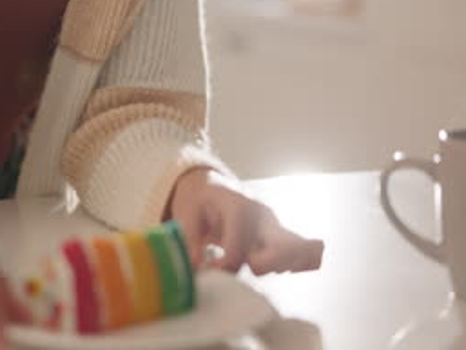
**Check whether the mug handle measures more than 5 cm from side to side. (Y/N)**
N.

